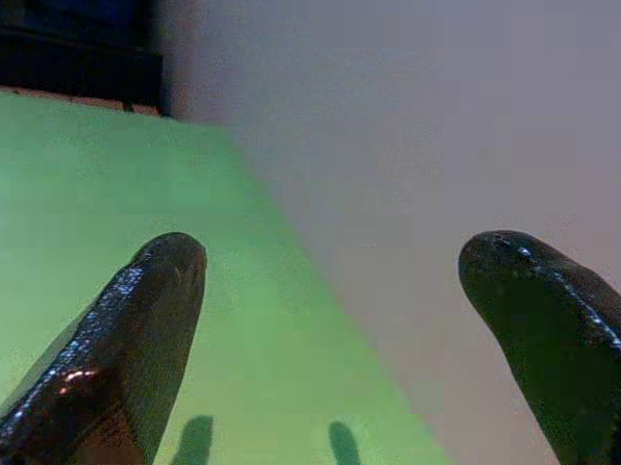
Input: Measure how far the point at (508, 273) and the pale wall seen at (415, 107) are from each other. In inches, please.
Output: About 7.9in.
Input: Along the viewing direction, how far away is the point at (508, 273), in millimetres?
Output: Looks like 85mm.
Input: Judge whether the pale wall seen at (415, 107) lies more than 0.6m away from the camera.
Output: No.
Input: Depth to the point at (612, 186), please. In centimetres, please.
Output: 17.0cm or so.
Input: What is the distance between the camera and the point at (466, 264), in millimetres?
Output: I'd estimate 102mm.
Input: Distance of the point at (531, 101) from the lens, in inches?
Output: I'd say 7.8in.
